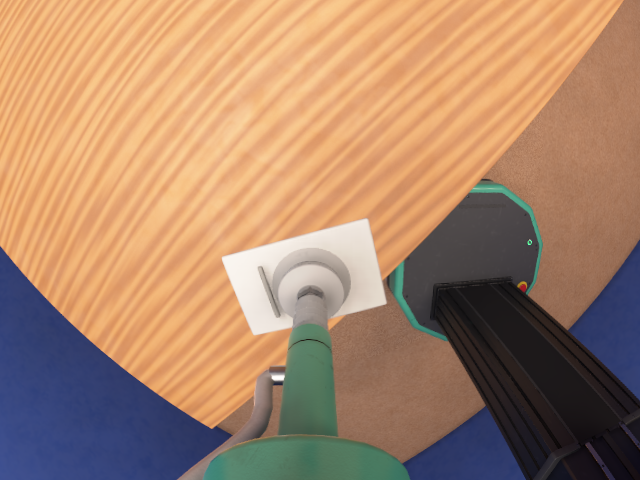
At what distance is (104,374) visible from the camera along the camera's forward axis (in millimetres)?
1205

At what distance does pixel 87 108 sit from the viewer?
334 millimetres

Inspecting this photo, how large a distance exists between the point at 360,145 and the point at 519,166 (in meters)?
1.055

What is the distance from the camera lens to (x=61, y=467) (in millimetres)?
714

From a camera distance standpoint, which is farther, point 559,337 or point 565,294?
point 565,294

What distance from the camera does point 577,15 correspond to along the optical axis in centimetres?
29.5

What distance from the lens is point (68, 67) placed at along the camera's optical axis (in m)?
0.313

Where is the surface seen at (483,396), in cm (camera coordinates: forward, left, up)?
(62.1, -37.4, -35.8)

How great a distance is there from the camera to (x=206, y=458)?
0.072 m

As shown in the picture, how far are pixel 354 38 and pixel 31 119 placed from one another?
1.567 feet

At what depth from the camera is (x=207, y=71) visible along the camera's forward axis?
331mm

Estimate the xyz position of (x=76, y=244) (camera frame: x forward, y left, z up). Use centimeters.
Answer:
(39.2, 36.3, -0.7)

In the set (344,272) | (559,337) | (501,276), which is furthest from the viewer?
(501,276)

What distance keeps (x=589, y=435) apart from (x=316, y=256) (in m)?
0.597

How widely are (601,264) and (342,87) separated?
5.619 feet

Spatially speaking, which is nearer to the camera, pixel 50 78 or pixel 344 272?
pixel 344 272

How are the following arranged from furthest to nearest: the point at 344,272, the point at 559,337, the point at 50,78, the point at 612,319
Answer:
the point at 612,319 > the point at 559,337 > the point at 50,78 > the point at 344,272

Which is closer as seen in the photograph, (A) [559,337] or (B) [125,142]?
(B) [125,142]

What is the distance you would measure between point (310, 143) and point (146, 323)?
0.351m

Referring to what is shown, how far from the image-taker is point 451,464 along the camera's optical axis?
1.359m

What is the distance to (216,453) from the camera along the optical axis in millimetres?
74

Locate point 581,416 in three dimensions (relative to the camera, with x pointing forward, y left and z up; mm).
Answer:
(396, -477, -322)

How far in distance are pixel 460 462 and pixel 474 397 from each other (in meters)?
0.370
